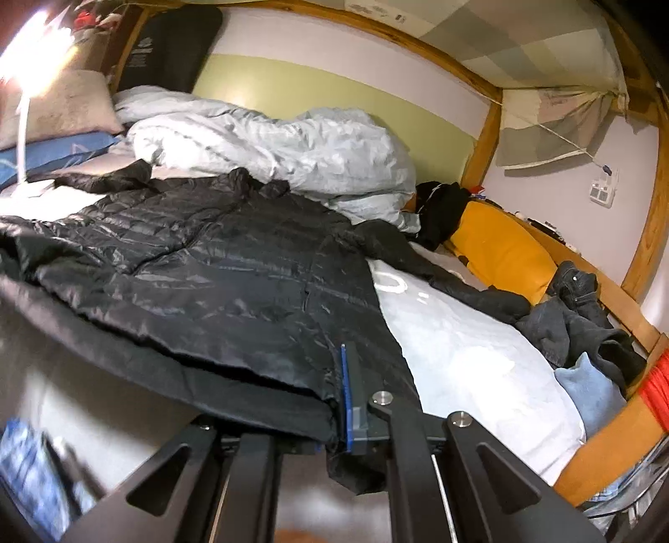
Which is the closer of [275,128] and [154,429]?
[154,429]

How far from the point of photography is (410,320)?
36.3 cm

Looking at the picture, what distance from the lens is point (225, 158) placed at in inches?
27.21

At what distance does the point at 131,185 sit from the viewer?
0.406 meters

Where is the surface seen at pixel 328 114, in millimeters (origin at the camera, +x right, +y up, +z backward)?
(-19, 718, -936)

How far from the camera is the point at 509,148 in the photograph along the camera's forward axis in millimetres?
821

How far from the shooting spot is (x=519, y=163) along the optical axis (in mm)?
774

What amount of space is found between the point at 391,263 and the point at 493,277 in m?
0.405

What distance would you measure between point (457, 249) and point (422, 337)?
66.5cm

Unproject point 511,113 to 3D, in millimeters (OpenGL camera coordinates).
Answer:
(837, 794, -795)

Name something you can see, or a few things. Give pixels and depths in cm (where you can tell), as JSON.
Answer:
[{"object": "wooden bed rail", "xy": [602, 443]}, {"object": "orange cushion", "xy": [498, 247], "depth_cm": 68.7}]

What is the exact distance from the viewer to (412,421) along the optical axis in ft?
0.224

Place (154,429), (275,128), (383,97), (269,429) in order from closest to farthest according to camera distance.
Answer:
1. (269,429)
2. (154,429)
3. (275,128)
4. (383,97)

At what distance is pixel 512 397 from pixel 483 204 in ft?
2.629

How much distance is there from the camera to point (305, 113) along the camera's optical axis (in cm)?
97.2

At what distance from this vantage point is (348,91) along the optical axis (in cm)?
93.9

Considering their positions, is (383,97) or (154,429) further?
(383,97)

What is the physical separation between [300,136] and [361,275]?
63.8cm
